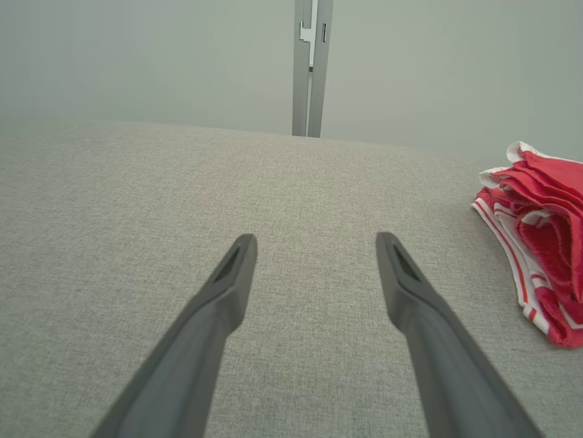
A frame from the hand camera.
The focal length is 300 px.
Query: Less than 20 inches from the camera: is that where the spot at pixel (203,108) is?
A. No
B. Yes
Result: A.
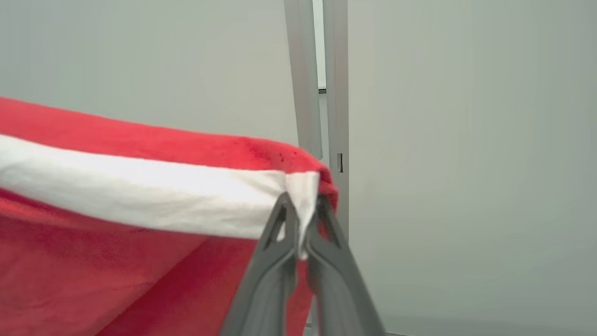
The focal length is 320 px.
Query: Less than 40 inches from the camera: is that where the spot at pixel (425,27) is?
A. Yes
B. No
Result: A.
